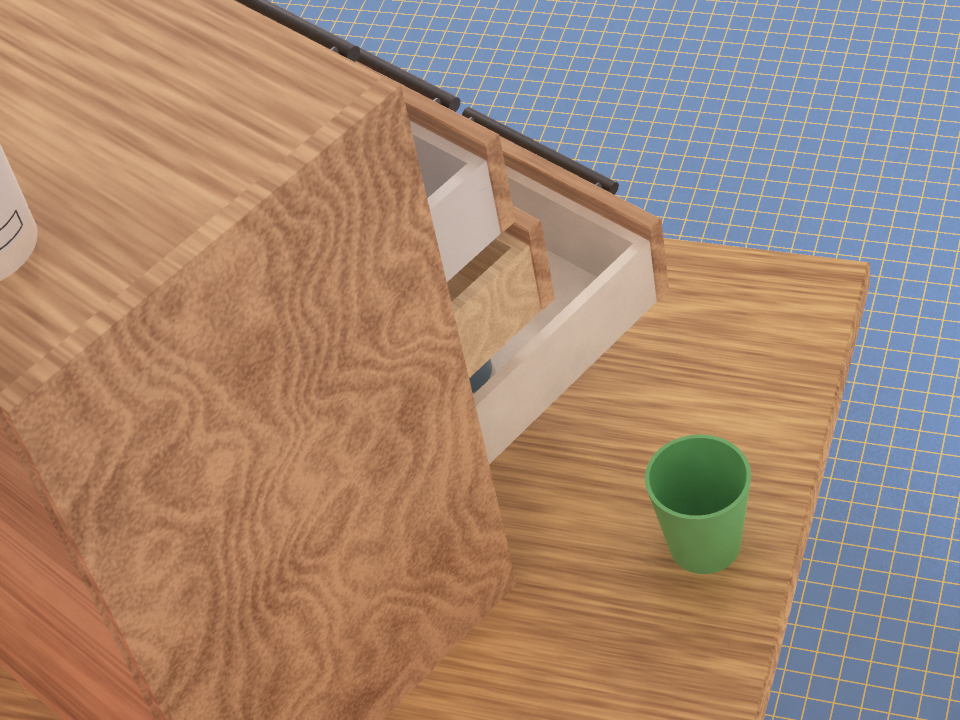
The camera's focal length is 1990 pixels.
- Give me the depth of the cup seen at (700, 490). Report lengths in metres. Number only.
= 1.39
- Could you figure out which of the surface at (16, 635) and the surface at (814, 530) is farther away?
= surface at (814, 530)
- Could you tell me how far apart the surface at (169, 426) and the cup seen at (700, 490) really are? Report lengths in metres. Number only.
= 0.48
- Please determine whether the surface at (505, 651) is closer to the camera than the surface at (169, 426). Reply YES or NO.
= NO
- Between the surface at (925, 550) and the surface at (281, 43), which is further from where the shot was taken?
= surface at (925, 550)
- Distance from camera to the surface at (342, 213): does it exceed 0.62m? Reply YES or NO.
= YES
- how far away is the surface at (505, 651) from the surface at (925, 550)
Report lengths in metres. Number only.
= 0.99
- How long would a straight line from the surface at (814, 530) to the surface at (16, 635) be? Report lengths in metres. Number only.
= 1.19
